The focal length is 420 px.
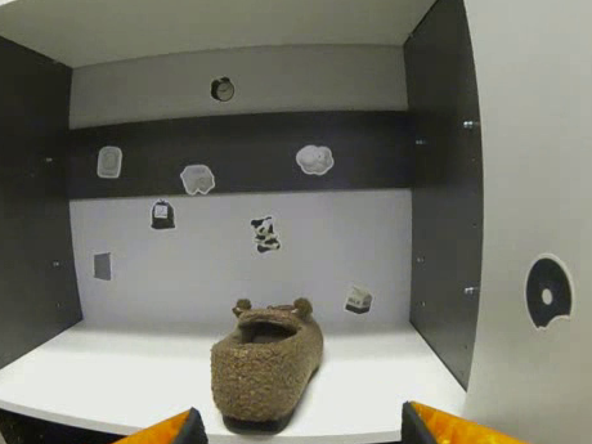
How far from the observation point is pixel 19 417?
1.198 ft

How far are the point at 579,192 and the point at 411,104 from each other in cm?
40.7

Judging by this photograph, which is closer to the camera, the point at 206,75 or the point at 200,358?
the point at 200,358

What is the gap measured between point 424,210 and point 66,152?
530 millimetres

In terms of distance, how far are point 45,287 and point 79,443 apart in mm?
279

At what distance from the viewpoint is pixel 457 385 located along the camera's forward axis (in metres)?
0.361

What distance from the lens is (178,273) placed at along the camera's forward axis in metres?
0.580

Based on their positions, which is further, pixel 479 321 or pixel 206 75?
pixel 206 75

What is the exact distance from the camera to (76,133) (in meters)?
0.558

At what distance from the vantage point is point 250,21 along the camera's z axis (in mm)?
454

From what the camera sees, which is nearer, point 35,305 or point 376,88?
point 35,305

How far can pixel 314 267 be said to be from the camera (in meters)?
0.578

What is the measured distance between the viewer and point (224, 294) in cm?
58.3

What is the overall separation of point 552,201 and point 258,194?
42.7 centimetres

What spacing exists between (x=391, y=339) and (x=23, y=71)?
2.107ft

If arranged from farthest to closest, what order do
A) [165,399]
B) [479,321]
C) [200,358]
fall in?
[200,358] → [165,399] → [479,321]

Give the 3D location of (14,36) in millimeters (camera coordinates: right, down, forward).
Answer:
(-355, -265, 377)

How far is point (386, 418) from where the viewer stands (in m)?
0.315

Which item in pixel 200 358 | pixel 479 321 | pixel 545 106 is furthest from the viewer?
pixel 200 358

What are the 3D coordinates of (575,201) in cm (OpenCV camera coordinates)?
(13.6, -1.1, 16.5)

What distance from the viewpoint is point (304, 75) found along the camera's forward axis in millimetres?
551

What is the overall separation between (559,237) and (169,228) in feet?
1.658

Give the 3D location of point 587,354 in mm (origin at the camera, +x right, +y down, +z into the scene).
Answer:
(138, 71, 149)
